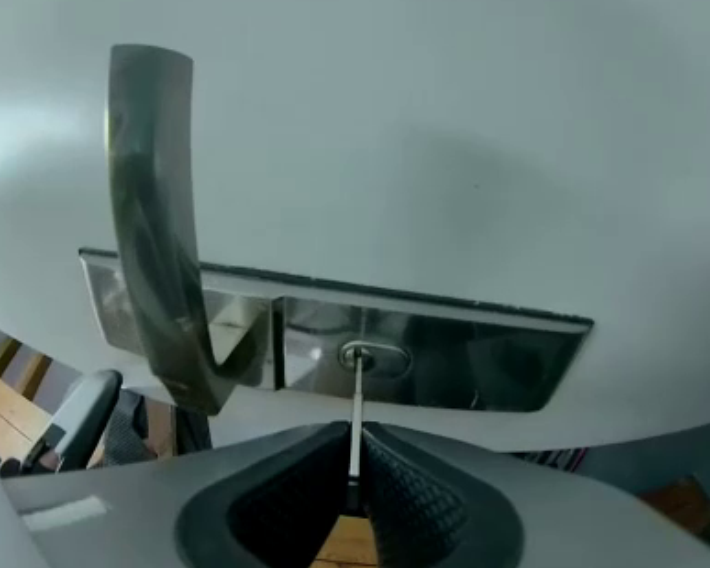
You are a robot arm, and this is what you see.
Compute the depth of point [424, 273] in camera coordinates.
12.7 cm
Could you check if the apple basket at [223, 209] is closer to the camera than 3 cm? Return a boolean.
Not in the image
Quick one: point [336, 407] or point [562, 323], which is farther out from the camera?
Point [336, 407]
Can you see the lever? Return a boolean.
True
What depth would a depth sensor at the camera report for the plate at [479, 350]?
13.5 cm
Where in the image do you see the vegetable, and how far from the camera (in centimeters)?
No vegetable visible
